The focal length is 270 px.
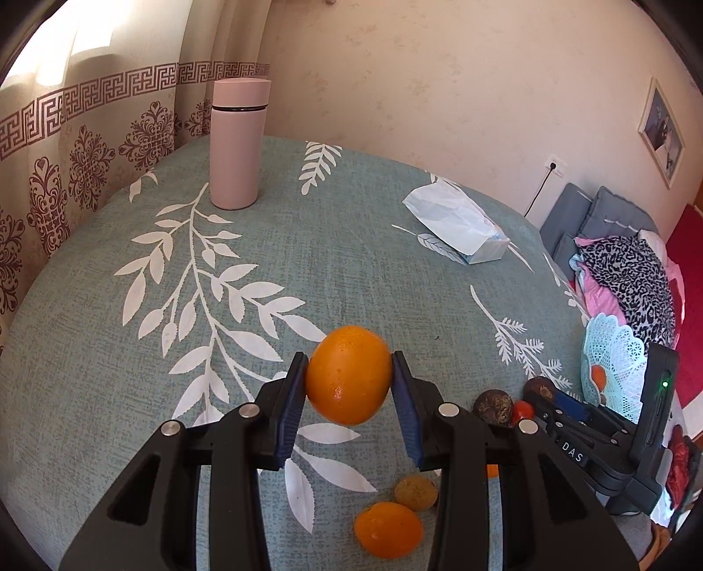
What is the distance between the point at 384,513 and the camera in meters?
0.113

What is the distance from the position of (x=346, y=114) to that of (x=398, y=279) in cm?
99.7

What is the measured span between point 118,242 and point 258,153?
19.2cm

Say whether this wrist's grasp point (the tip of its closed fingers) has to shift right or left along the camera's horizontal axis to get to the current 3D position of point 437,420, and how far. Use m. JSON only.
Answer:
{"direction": "right", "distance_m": 0.026}

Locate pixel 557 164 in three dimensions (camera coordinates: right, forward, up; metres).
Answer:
(1.192, 1.079, 0.716)

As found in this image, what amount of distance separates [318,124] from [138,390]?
115.2cm

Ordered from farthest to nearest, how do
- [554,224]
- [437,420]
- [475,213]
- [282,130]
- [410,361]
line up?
1. [554,224]
2. [282,130]
3. [475,213]
4. [410,361]
5. [437,420]

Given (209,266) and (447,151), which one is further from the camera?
(447,151)

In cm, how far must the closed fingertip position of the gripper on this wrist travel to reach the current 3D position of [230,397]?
9.6

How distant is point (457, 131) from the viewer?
1.017m

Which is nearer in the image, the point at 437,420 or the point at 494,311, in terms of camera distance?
the point at 437,420

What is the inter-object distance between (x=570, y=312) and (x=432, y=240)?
0.283m

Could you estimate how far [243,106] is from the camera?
216mm

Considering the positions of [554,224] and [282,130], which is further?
[554,224]

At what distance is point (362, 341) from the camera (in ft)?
0.362

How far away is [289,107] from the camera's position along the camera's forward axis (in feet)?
3.032

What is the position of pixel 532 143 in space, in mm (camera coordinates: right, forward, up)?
(958, 1017, 764)

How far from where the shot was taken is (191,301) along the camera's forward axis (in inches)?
7.96

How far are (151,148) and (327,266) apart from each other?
0.411m

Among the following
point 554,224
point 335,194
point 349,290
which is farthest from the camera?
point 554,224

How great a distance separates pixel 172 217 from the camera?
25.3 centimetres

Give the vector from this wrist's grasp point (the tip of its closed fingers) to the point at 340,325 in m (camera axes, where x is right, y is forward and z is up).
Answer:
(-0.007, 0.101, 0.004)

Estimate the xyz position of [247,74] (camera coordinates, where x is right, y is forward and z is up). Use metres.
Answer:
(-0.282, 0.535, 0.600)

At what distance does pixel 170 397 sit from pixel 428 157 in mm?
1292

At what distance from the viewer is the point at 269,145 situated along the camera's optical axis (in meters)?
0.417

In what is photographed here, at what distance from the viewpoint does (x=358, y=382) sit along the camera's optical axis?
0.101 metres

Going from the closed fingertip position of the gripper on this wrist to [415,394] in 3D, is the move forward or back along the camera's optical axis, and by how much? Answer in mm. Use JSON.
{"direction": "back", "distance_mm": 46}
